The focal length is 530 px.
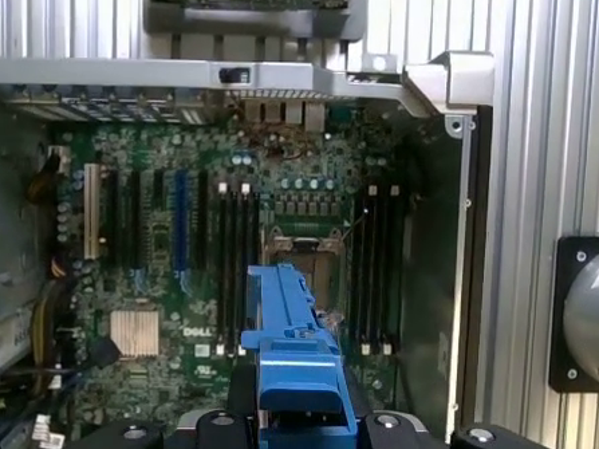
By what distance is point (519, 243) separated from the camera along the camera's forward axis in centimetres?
54.6

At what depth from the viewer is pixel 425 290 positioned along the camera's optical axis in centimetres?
43.9

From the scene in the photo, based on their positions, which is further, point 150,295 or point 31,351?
point 150,295

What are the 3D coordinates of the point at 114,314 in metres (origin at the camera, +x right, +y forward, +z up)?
(-0.173, 0.477, -0.084)

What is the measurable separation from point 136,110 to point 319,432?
0.347 metres

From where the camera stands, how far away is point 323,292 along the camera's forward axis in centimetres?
50.4

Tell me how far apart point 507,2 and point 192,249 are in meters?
0.383

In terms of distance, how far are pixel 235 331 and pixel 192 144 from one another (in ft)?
0.591

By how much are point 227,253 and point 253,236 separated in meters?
0.030

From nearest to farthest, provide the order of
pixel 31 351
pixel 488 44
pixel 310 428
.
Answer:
1. pixel 310 428
2. pixel 31 351
3. pixel 488 44

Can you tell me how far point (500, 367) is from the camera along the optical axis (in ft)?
1.815

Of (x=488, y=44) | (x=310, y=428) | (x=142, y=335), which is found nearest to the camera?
(x=310, y=428)

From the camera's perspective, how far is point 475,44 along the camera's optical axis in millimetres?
526

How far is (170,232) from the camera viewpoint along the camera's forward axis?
0.486 meters

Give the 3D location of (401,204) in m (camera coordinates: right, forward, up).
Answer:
(0.094, 0.505, 0.019)

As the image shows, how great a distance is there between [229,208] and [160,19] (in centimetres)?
18.6

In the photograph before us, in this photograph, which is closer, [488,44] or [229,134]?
[229,134]

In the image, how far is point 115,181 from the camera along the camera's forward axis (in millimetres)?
469

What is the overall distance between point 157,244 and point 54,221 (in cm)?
9.8

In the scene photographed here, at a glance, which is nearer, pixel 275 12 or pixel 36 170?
pixel 36 170

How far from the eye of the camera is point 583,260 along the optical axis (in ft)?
1.799

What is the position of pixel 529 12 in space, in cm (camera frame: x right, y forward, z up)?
(22.1, 53.1, 20.4)

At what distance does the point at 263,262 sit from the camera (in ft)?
1.620
